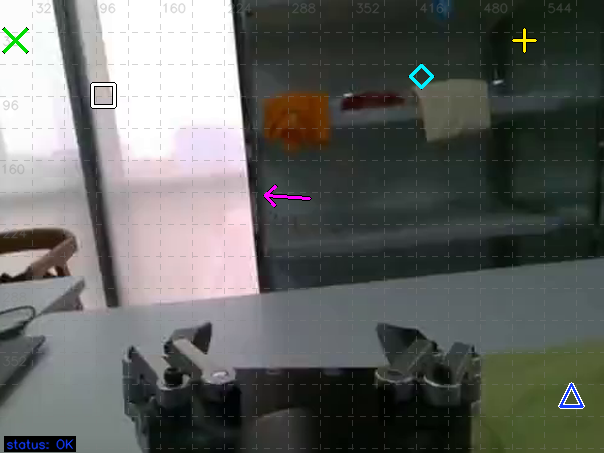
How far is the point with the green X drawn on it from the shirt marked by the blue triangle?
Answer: They're about 6.7 feet apart.
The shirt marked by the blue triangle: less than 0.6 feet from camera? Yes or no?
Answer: No
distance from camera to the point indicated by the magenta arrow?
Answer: I'd estimate 5.0 feet.
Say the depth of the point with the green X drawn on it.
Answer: It's roughly 5.1 feet from the lens.
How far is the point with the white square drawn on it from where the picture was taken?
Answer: Approximately 5.3 feet.
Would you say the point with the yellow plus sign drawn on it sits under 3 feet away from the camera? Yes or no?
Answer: No
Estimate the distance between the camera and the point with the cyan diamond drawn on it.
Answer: Maybe 5.1 feet.
